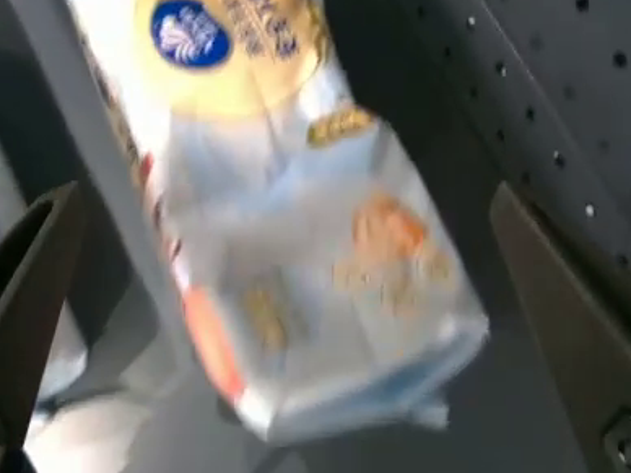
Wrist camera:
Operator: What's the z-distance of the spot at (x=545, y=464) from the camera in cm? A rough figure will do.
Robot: 27 cm
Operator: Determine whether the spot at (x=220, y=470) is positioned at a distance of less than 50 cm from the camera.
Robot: yes
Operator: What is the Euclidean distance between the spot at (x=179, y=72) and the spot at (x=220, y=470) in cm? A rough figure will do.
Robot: 17 cm
